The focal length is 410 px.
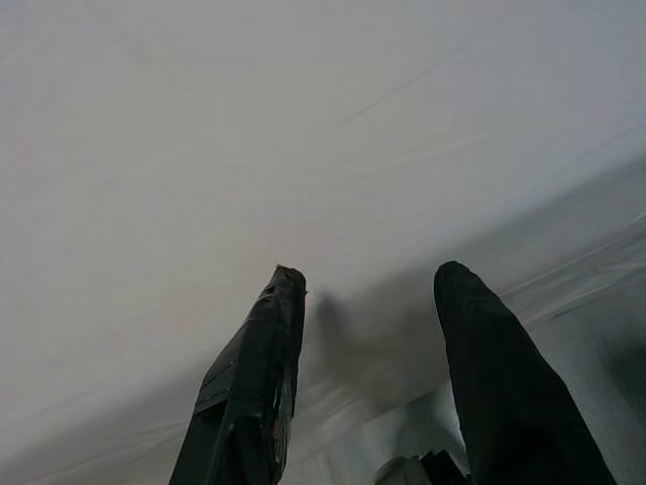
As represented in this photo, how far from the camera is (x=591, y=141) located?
0.138 meters

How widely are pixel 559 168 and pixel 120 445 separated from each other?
20.4cm

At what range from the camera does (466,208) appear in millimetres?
144

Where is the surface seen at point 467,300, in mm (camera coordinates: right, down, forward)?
(28, 12, 83)

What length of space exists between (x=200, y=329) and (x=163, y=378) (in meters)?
0.025

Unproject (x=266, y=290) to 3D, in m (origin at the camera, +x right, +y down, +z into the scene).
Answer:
(-0.013, 0.011, 0.092)

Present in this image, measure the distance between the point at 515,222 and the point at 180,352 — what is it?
0.439 feet

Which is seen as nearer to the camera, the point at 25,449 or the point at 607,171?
the point at 607,171

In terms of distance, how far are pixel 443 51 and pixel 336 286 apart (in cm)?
10.3

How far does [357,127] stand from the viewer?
0.166 metres

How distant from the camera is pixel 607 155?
0.141 metres

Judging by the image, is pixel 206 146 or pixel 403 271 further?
pixel 206 146

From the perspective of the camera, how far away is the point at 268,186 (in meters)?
0.170

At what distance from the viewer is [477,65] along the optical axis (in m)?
0.159

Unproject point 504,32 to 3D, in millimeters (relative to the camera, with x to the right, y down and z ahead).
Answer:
(69, -81, 160)

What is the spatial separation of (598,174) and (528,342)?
10.1 cm

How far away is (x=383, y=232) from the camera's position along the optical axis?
0.149 meters

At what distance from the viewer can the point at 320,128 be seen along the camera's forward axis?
172mm

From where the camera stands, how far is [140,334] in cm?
16.5

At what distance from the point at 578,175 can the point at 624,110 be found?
0.079ft
